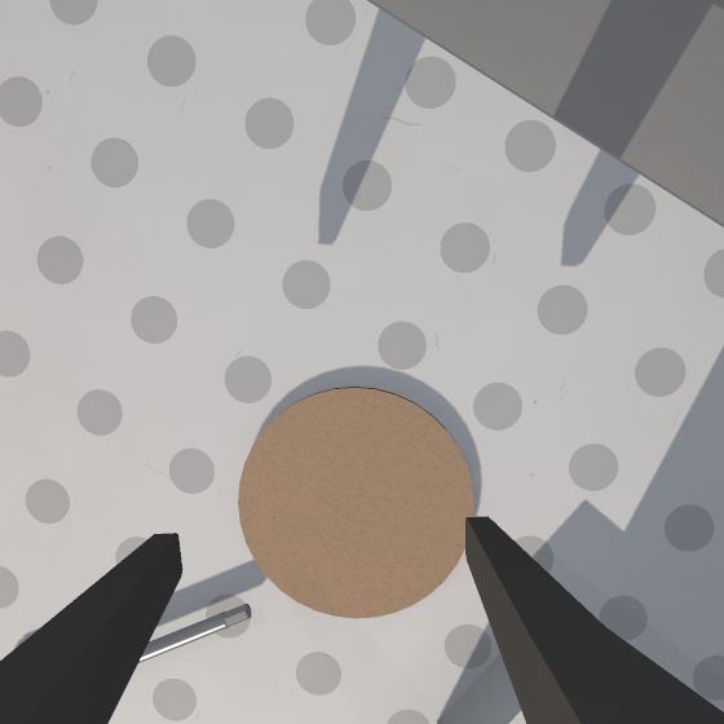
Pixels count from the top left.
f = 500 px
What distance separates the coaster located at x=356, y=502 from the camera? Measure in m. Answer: 0.201 metres
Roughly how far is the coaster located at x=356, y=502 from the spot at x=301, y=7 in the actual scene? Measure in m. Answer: 0.194 metres
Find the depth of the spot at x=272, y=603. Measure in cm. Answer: 21.0 centimetres
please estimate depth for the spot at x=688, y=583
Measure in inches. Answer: 7.9 inches
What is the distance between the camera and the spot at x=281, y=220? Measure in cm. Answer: 19.8 centimetres
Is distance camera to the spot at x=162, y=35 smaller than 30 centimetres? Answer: yes
